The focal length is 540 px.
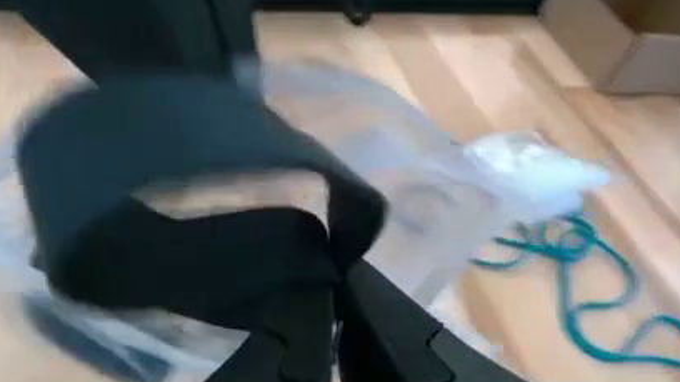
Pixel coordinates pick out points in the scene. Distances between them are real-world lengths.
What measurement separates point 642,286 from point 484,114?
143 millimetres

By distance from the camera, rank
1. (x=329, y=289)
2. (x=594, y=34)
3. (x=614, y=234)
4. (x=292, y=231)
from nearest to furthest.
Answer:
(x=329, y=289) < (x=292, y=231) < (x=614, y=234) < (x=594, y=34)

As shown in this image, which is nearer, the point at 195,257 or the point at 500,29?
the point at 195,257

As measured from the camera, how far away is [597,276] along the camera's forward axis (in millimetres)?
308

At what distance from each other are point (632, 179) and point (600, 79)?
0.098 metres

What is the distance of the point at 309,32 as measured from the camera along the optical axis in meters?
0.398

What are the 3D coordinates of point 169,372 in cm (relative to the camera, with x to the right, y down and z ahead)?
(-6.9, 7.3, 21.2)

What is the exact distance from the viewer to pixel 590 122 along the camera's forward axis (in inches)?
16.00

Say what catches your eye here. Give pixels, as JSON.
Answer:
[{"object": "black rubber band", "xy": [180, 209]}]

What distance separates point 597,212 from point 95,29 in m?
0.328

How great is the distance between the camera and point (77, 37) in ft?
0.263

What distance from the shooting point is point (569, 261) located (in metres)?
0.308

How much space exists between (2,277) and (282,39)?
0.798 feet

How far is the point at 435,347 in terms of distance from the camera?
69mm

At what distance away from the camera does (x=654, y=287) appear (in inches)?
12.31

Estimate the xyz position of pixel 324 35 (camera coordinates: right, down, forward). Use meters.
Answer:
(-0.013, -0.115, 0.400)

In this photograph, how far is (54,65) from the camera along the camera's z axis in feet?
1.023

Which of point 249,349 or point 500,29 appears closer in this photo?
point 249,349
